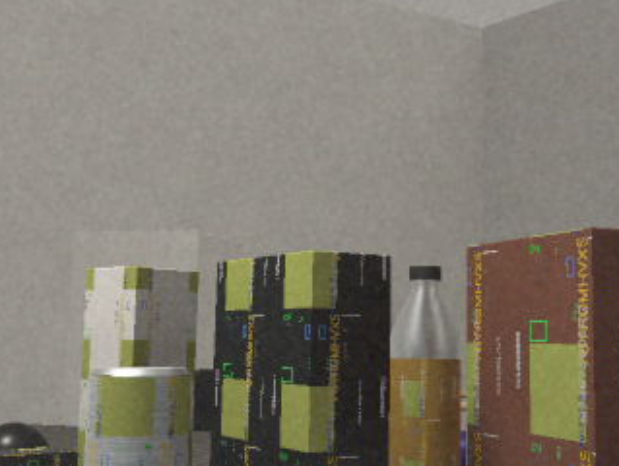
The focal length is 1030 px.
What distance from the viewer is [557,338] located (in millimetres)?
669

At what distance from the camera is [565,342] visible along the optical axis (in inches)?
26.00

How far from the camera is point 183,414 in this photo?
2.259 feet

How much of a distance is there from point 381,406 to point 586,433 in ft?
0.481

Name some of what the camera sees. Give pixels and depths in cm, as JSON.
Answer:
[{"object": "bottle", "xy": [423, 397], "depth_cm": 93.0}, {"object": "box", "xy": [575, 400], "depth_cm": 64.8}]

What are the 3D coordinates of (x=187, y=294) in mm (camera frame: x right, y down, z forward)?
(-106, 53, 907)

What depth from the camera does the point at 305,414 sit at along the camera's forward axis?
2.265 ft

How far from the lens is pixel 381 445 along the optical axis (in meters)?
0.713

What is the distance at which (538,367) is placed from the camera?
68.9 centimetres

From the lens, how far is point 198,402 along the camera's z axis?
81.29 inches

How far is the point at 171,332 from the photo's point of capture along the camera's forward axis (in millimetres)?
892

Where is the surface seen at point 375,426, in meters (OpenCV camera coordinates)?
(0.046, 0.133, 0.712)
